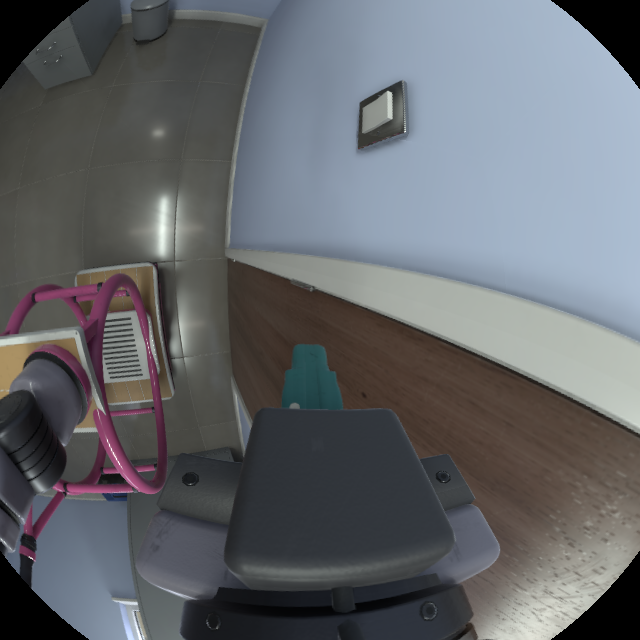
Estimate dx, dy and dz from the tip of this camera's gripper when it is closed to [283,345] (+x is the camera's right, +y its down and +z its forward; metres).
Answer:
(-0.082, 0.038, 0.415)

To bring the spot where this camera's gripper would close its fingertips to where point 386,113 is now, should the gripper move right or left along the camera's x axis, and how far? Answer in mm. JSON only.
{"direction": "right", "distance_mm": 84}

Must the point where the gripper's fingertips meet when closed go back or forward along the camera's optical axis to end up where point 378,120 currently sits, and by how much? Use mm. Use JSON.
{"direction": "forward", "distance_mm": 40}

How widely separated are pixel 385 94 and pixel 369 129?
54 millimetres

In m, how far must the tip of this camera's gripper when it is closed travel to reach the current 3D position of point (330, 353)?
0.228

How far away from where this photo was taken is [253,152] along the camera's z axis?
742mm

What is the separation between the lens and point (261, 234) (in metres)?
0.668

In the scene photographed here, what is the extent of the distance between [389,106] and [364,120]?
0.051 m

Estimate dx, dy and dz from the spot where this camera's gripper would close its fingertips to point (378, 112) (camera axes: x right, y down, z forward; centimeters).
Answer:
(7.9, -27.5, 3.7)

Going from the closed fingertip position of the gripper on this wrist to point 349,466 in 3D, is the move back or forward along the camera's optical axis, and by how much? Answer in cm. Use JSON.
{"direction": "back", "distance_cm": 13.3}

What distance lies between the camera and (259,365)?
0.820 m

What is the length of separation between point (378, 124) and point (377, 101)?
0.126ft

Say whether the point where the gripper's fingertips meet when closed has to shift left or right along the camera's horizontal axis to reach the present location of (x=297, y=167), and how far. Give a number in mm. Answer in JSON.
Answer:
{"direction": "left", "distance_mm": 40}

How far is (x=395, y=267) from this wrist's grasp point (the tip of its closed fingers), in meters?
0.149

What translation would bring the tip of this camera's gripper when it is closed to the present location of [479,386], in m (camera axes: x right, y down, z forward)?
(0.150, 0.034, 0.006)

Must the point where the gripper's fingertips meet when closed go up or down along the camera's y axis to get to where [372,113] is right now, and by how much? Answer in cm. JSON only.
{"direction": "up", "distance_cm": 28.4}

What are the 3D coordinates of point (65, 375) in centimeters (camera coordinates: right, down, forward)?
(-46.2, 10.1, 24.3)

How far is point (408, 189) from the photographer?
0.216 meters

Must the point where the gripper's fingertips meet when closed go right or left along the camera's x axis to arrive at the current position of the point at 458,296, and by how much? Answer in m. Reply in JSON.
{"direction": "right", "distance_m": 0.123}

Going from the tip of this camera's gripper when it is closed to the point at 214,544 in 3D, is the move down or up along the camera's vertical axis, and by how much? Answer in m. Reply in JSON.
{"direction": "down", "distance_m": 0.020}
